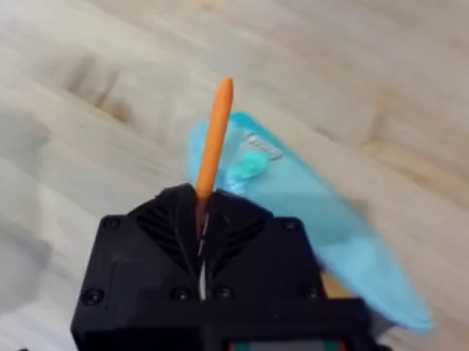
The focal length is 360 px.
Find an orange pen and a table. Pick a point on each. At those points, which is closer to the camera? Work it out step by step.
Orange pen: at (213, 137), depth ≈ 19.5 cm
Table: at (0, 117), depth ≈ 36.6 cm
Compare the depths: 19.5 < 36.6
Closer: orange pen
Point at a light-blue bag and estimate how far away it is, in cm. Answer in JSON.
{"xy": [321, 229], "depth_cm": 25.5}
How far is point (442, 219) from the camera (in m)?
0.33
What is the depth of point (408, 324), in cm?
24.6
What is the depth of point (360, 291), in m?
0.25
